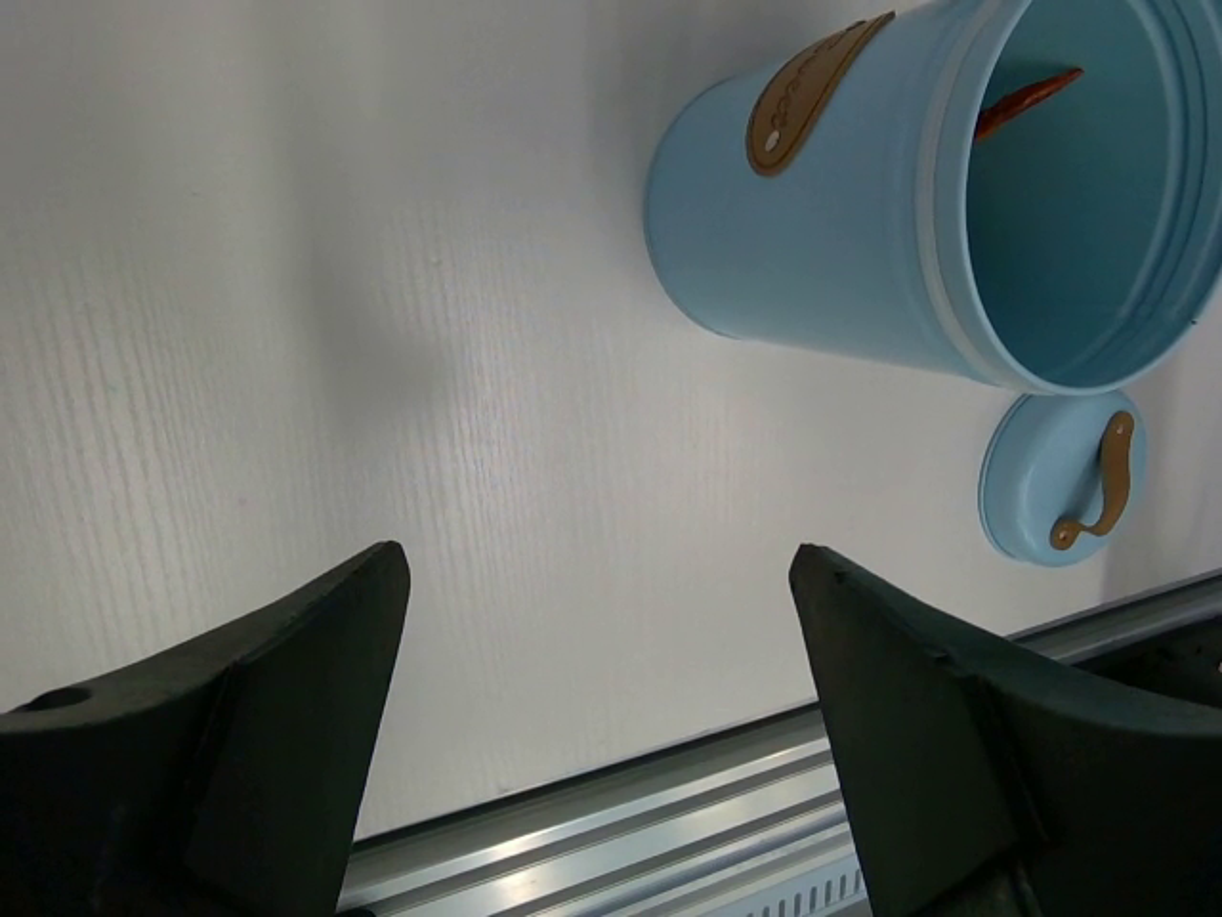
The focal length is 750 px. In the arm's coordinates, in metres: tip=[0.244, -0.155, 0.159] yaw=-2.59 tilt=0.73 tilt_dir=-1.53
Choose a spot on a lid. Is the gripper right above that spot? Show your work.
Lid: at (1058, 449)
Spot straight below the gripper: (450, 427)
Gap right in the picture ~ 0.313 m
Gap up in the picture ~ -0.029 m
Picture right, in the arm's axes = (cos(yaw), sin(yaw)) = (cos(-2.59), sin(-2.59)) = (-0.852, -0.524)
Picture up, in the arm's axes = (-sin(yaw), cos(yaw)) = (0.524, -0.852)
Move = gap right * picture right + gap up * picture up = 0.313 * (-0.852, -0.524) + (-0.029) * (0.524, -0.852) = (-0.282, -0.139) m
Target = tip + move = (0.244, -0.155) + (-0.282, -0.139) = (-0.038, -0.294) m
Distance to move = sqrt((-0.282)**2 + (-0.139)**2) = 0.314 m
Lined up (within 0.02 m)? 0.314 >= 0.02, so no
